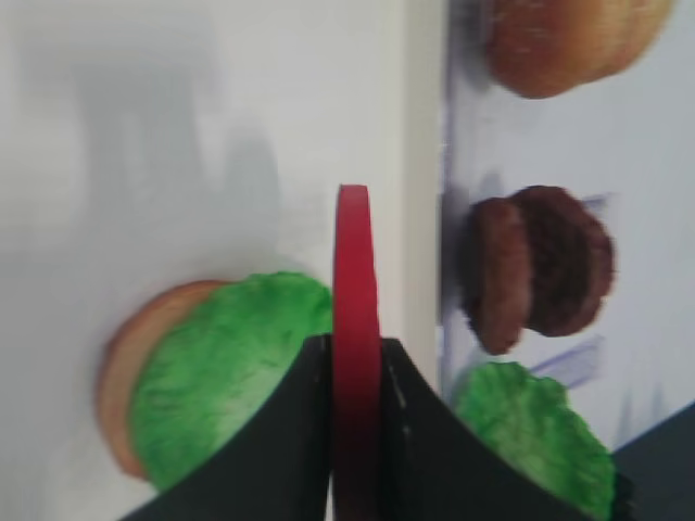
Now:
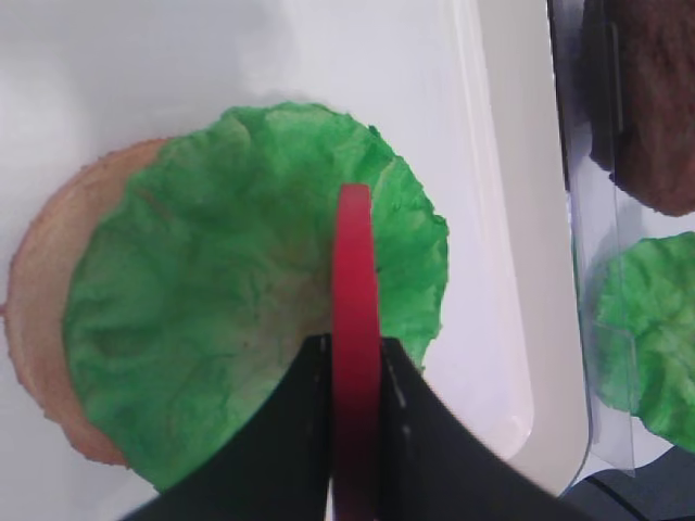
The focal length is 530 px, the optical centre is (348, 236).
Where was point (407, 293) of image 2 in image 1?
hidden
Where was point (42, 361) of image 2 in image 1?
[114, 407]
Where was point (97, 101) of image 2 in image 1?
[171, 253]
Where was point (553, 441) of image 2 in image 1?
hidden
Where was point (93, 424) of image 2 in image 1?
[136, 449]
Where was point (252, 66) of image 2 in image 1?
[261, 238]
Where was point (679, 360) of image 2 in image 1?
[504, 448]
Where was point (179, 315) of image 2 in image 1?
[200, 386]
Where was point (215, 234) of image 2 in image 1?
[229, 341]
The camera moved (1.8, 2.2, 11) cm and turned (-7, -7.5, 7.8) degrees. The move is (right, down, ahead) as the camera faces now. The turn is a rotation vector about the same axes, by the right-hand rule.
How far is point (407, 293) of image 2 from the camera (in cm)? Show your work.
In image 1: hidden, so can't triangulate
Depth by eye ≈ 17.8 cm
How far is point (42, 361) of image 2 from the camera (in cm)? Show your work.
In image 1: (114, 407)
Lens distortion: small
With the camera's turn undone = (114, 407) rotated by (7, 7.5, -7.8) degrees = (218, 355)
Disparity in x = 218 - 42 = 176 px
Pixels from centre = 218 - 348 = -130 px
Depth = (focal length * move right - pixels from centre * move ahead) / disparity = (530 * 1.8 - (-130) * 11) / 176 = (954 - (-1430)) / 176 = 2384 / 176 = 13.5 cm
